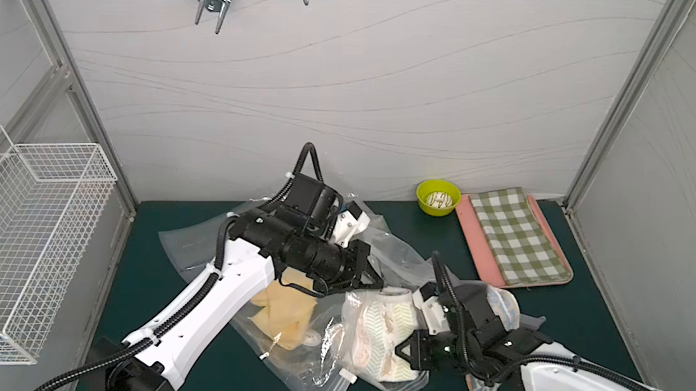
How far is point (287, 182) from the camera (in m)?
0.641
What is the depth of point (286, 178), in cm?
64.3
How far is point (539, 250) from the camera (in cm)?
113.9
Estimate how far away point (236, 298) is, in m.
0.520
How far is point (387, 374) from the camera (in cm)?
84.2
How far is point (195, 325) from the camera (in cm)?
48.8
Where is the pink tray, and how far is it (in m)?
(484, 261), 1.124 m
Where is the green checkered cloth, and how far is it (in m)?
(526, 252), 1.128 m
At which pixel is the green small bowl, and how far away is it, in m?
(435, 197), 1.209 m
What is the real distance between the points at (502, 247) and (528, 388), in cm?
59.6
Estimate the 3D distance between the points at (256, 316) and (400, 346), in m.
0.309
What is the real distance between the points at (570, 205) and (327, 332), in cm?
86.1
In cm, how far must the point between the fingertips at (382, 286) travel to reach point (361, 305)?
6.0
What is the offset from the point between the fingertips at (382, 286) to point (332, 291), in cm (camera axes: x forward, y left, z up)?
-4.2, 8.2, -0.4
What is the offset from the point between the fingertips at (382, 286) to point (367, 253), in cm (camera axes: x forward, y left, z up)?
-7.2, 3.1, 5.5
